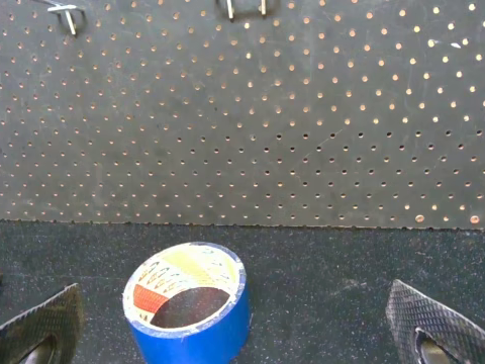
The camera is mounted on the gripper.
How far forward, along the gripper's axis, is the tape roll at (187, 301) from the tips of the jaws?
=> 13.0 centimeters.
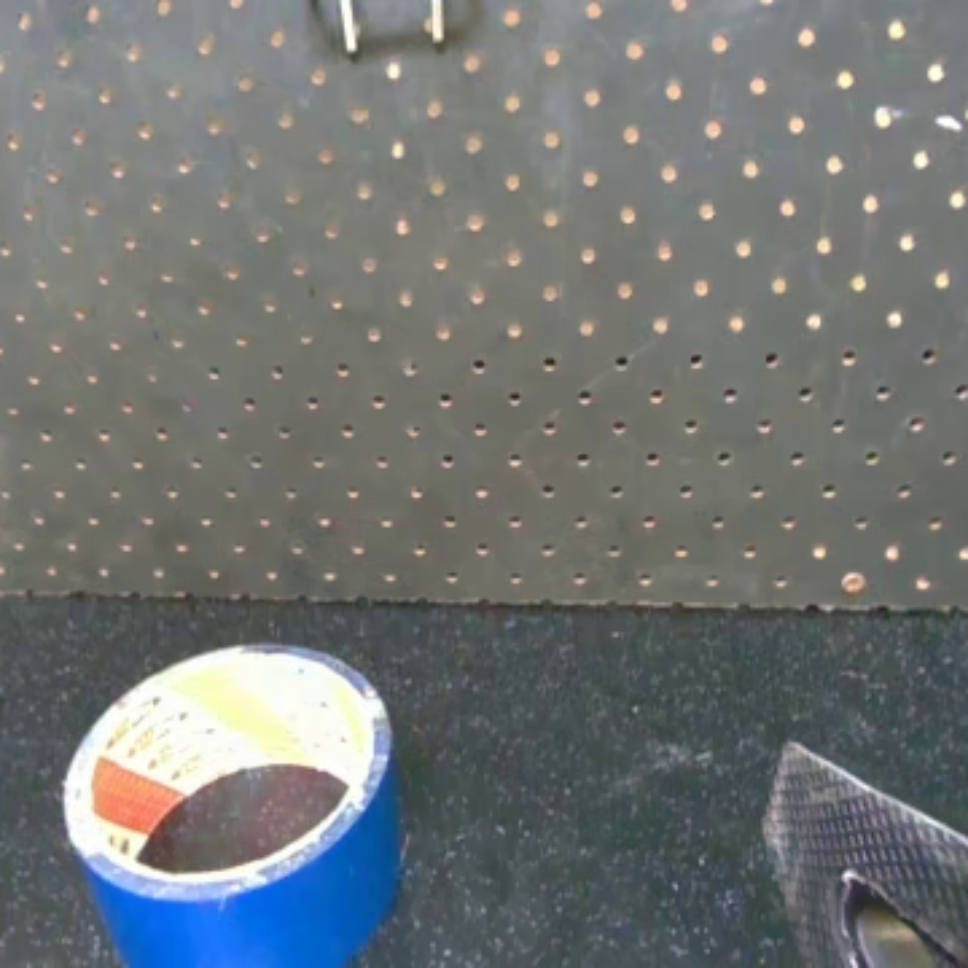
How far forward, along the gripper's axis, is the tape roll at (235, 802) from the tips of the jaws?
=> 13.0 centimeters.
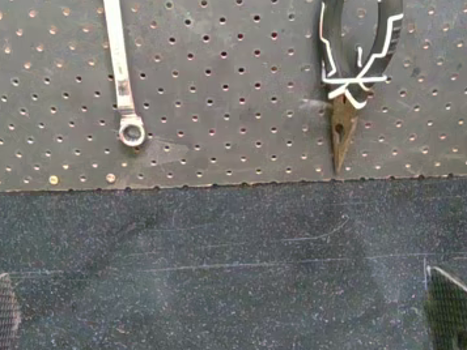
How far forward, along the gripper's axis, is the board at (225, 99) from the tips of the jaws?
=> 25.1 centimeters.
